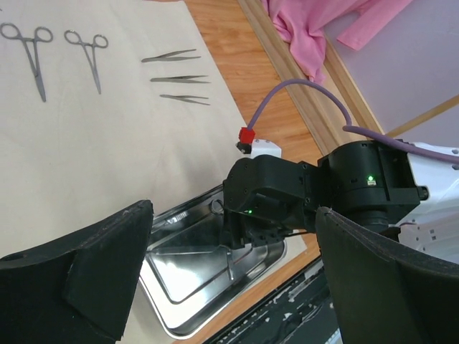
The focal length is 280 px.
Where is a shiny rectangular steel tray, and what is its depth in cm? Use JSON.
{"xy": [191, 277], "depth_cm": 42.3}
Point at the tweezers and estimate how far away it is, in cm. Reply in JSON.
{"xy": [166, 56], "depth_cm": 56.1}
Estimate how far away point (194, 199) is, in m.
0.474
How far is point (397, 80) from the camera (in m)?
0.741
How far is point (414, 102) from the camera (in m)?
0.728
